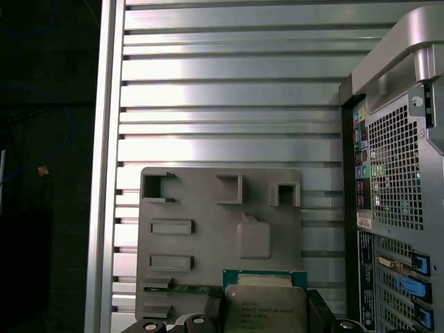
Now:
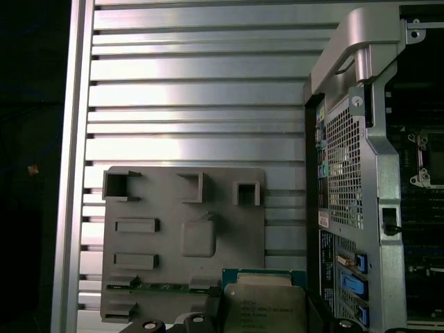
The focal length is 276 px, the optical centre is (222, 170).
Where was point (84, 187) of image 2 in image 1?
[116, 188]
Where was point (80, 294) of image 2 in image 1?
[113, 296]
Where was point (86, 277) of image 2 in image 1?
[119, 279]
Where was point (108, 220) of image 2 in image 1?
[143, 222]
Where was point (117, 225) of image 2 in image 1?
[152, 226]
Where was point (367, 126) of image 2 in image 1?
[428, 127]
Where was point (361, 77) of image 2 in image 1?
[421, 77]
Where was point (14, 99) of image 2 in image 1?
[25, 100]
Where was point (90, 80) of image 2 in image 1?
[121, 80]
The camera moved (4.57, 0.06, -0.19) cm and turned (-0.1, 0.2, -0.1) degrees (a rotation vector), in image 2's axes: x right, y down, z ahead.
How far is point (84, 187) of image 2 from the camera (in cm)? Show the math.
Same point in image 1: (116, 188)
Lens distortion: small
With the camera's turn undone = (116, 188) rotated by (0.1, -0.2, 0.1) degrees = (115, 187)
Disparity in x = 115 - 84 = 31 px
Pixels from centre = 115 - 222 = -107 px
Depth = (focal length * move right - pixels from centre * move ahead) / disparity = (276 * 4.57 - (-107) * (-0.19)) / 31 = (1261.32 - 20.33) / 31 = 1240.99 / 31 = 40.0 cm
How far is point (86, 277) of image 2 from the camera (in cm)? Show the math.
Same point in image 1: (119, 279)
Lens distortion: small
With the camera's turn undone = (119, 279) rotated by (0.1, -0.2, 0.1) degrees = (118, 278)
Disparity in x = 118 - 86 = 32 px
Pixels from centre = 118 - 222 = -104 px
Depth = (focal length * move right - pixels from centre * move ahead) / disparity = (276 * 4.57 - (-104) * (-0.19)) / 32 = (1261.32 - 19.76) / 32 = 1241.56 / 32 = 38.8 cm
